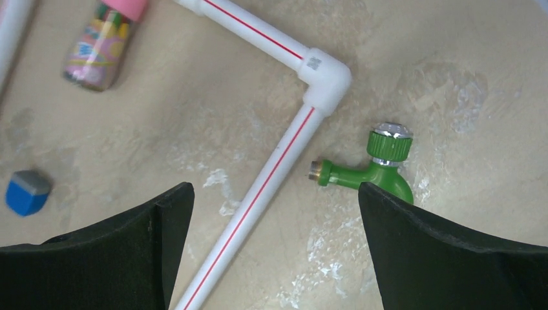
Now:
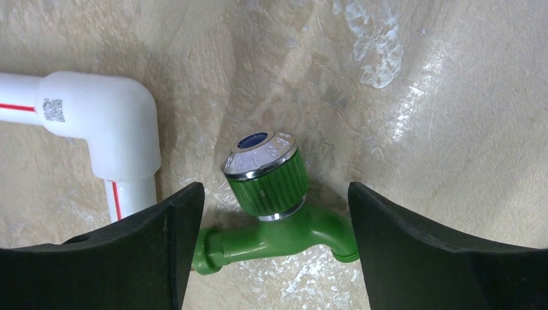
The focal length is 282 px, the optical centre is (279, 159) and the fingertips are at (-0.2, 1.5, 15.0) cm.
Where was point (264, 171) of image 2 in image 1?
[401, 137]
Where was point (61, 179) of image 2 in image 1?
[258, 96]
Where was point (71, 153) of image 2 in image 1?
[275, 87]
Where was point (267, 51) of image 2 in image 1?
[413, 90]
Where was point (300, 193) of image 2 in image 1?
[404, 157]
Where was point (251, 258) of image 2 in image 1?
[351, 187]
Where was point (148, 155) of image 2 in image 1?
[334, 107]
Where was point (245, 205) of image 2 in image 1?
[376, 148]
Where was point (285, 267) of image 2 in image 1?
[354, 208]
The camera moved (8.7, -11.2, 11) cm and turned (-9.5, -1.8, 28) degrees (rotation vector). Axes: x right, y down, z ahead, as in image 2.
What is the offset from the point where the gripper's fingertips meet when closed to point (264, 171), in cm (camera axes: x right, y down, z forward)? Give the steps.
Same point in image 1: (401, 137)
Lens distortion: small
Without the rotation = (401, 137) rotated by (9.5, 1.8, -28) degrees = (379, 29)
Disparity in y = 29 - 171 = -142 px
Pixels from centre = 29 - 159 = -130 px
Depth = (focal length · move down - pixels from centre · move ahead) / disparity = (282 · (-11.2) - (-130) · 11) / (-142) = (-3158.4 - (-1430)) / (-142) = -1728.4 / (-142) = 12.2 cm
Right of the camera = (x - centre x) · depth / focal length = (264 - 279) · 12.2 / 282 = -0.6 cm
Down from the camera = (y - centre y) · depth / focal length = (171 - 159) · 12.2 / 282 = 0.5 cm
From the fingertips = (right, down, depth) - fingertips = (-0.6, 0.5, 12.2) - (-0.2, 1.5, 15.0) = (-0.4, -1.0, -2.8) cm
Would closing now pinch that exact spot? no
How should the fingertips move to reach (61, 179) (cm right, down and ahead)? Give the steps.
Same point in image 1: (258, 96)
Lens distortion: small
Without the rotation = (258, 96) rotated by (9.5, 1.8, -28) degrees = (226, 63)
Disparity in x = 226 - 61 = 165 px
Pixels from centre = 226 - 279 = -53 px
Depth = (focal length · move right - pixels from centre · move ahead) / disparity = (282 · 8.7 - (-53) · 11) / 165 = (2453.4 - (-583)) / 165 = 3036.4 / 165 = 18.4 cm
Right of the camera ≈ -14.5 cm
Down from the camera ≈ 1.3 cm
From the fingertips = (right, down, depth) - fingertips = (-14.5, 1.3, 18.4) - (-0.2, 1.5, 15.0) = (-14.3, -0.2, 3.4) cm
Would closing now pinch that exact spot? no
